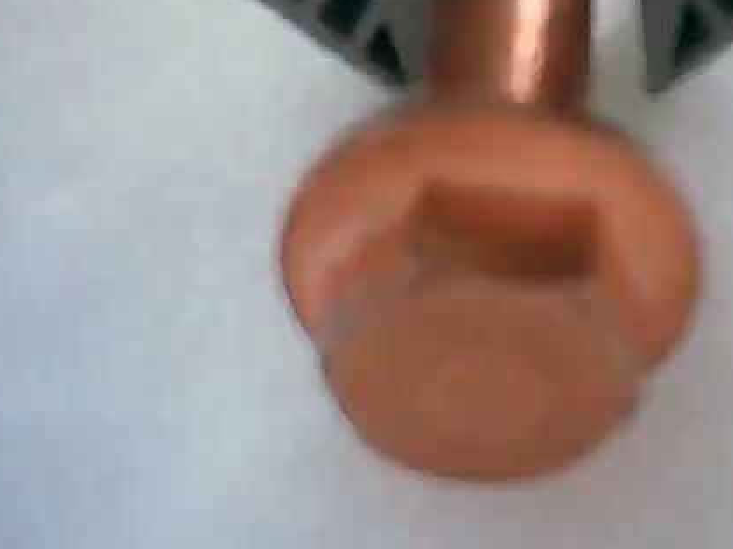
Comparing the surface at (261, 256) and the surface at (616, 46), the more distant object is the surface at (261, 256).
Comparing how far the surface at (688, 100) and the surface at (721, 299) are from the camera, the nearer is the surface at (688, 100).
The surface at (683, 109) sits 11.7 centimetres from the camera.
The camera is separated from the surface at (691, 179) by 12.6 centimetres.
